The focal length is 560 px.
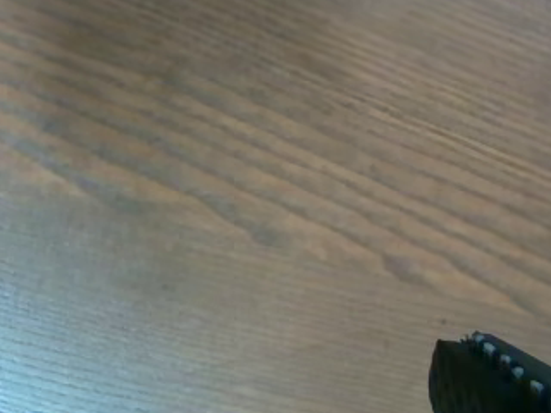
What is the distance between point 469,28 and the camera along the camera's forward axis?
1.166ft

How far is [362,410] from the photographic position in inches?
13.11

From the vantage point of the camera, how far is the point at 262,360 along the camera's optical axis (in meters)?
0.309

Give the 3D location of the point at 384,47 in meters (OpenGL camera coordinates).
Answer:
(0.062, 0.093, -0.333)

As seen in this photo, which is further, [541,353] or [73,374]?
[541,353]

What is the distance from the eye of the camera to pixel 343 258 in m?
0.326

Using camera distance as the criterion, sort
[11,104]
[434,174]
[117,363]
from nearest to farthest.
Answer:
[11,104], [117,363], [434,174]

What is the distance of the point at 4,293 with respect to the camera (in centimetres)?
25.7

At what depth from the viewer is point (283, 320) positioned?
31.3 cm

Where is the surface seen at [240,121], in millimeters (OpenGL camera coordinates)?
(-20, 46, -300)

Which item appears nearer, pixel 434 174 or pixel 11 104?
pixel 11 104

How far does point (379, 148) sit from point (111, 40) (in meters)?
0.163

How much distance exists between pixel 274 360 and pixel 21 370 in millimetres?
132

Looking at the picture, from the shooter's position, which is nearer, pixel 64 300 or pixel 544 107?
pixel 64 300

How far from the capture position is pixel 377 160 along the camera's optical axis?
0.333 meters

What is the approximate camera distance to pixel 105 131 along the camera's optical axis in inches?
10.75

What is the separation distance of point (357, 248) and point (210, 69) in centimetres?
12.9

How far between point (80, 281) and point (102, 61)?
112 mm

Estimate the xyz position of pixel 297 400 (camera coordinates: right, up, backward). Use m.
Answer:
(0.010, -0.105, -0.317)

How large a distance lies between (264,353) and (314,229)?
7.2 cm

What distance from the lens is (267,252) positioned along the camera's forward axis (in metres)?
0.308

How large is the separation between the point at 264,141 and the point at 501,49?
0.550 ft

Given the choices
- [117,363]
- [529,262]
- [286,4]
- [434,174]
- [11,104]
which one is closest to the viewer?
[11,104]
